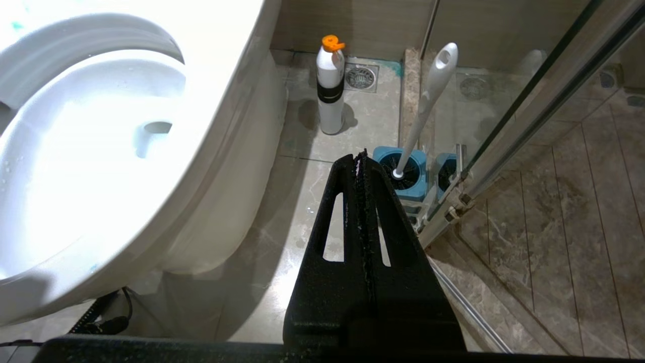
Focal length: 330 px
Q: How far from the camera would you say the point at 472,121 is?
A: Maybe 38.6 cm.
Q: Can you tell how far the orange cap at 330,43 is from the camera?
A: 59.3 cm.
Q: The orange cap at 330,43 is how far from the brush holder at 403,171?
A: About 26.9 cm, straight-line.
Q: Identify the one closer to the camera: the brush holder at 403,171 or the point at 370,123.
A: Pretty sure it's the brush holder at 403,171.
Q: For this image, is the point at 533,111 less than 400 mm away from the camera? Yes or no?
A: yes
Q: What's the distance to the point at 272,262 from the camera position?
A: Around 69.1 cm.
